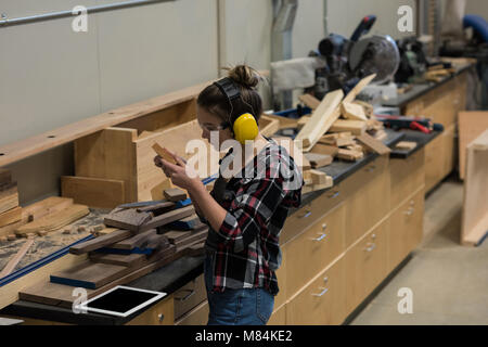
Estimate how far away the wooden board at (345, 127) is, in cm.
418.0
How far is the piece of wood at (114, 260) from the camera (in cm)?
251.0
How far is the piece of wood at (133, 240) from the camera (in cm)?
254.1
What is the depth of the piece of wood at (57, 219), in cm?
290.0
